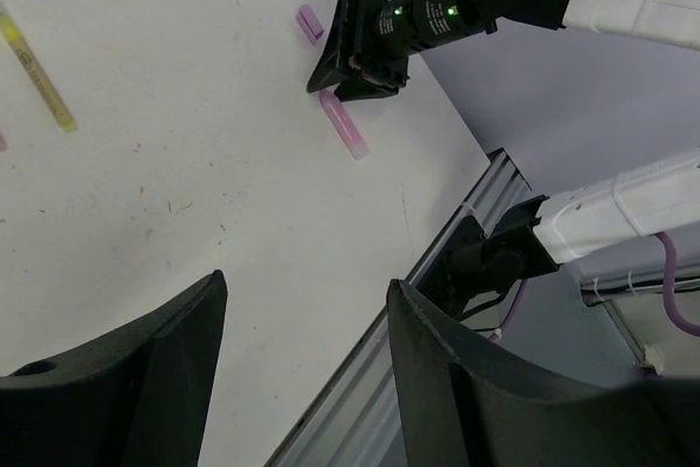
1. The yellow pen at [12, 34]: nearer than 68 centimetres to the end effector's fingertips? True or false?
True.
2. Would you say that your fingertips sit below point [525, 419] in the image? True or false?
False.
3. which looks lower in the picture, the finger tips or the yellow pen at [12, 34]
The finger tips.
